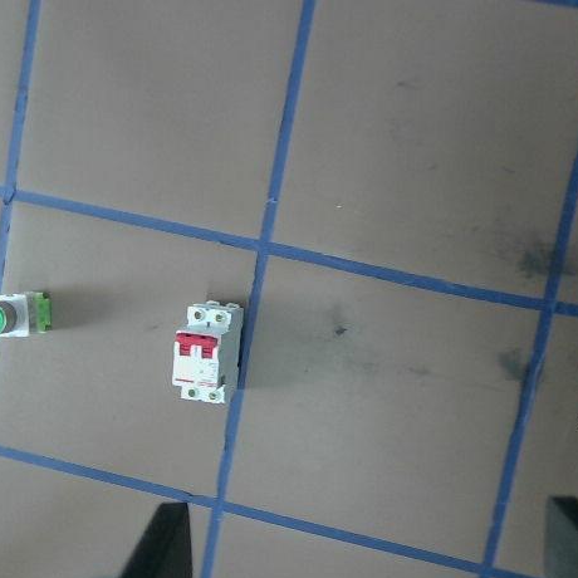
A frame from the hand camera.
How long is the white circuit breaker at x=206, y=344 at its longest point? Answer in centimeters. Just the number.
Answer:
8.3
